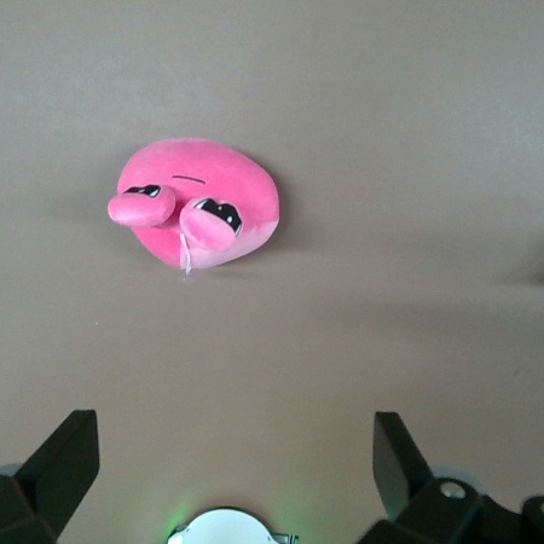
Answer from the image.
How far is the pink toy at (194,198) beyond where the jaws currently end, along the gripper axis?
Estimated 288 mm.

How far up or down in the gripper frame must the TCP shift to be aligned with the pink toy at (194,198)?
Move the gripper 100 mm up.

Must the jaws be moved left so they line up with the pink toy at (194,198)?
yes

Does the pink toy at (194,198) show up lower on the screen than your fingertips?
No.

